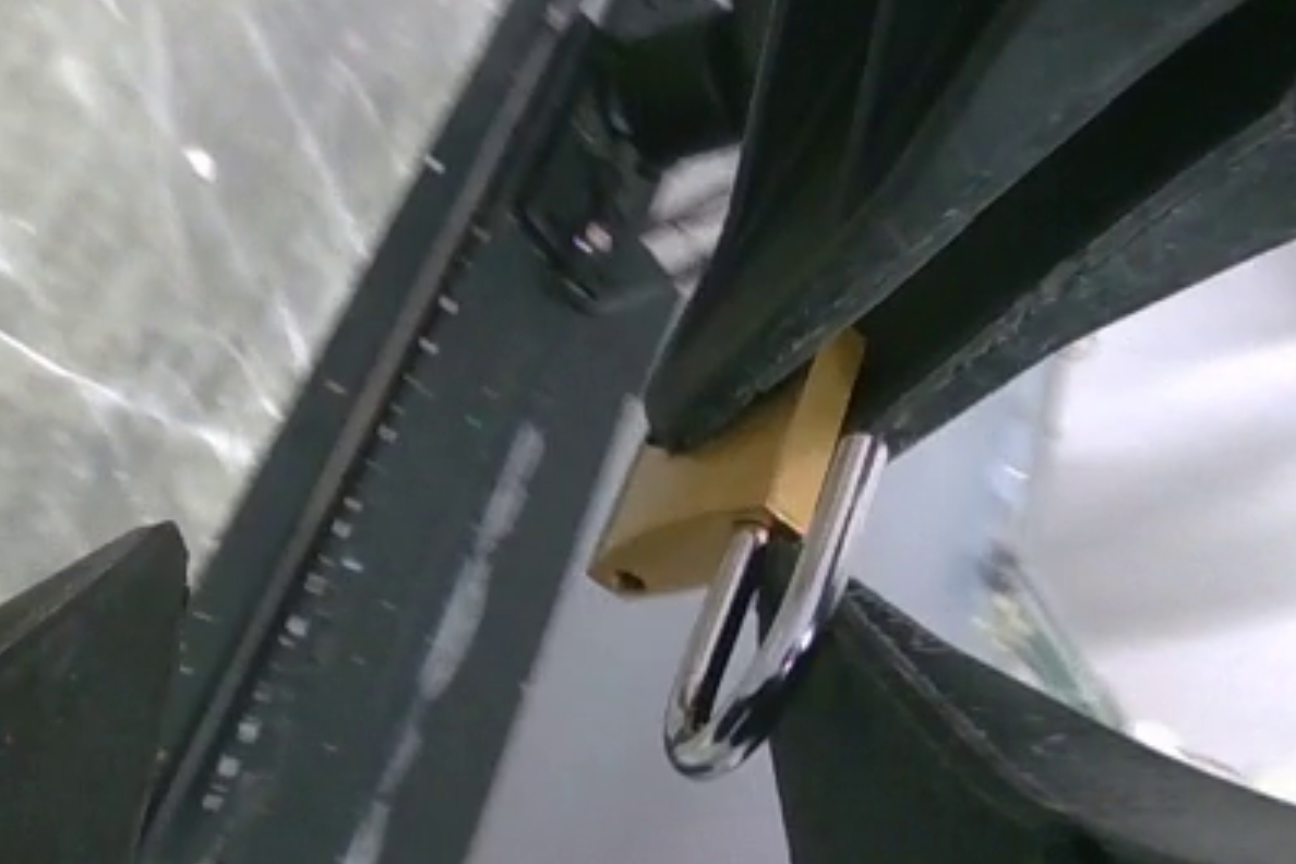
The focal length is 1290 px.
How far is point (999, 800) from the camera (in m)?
0.076
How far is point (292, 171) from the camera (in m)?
0.453
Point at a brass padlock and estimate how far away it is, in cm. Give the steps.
Location: (692, 502)
Edges: (589, 572), (842, 421)
Size in pixels = √((842 - 589)² + (572 - 421)²) = 295 px
Actual size ≈ 3.8 cm
Depth = focal length · actual size / size in pixels = 1290 · 3.8 / 295 = 16.6 cm
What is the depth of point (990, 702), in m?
0.094
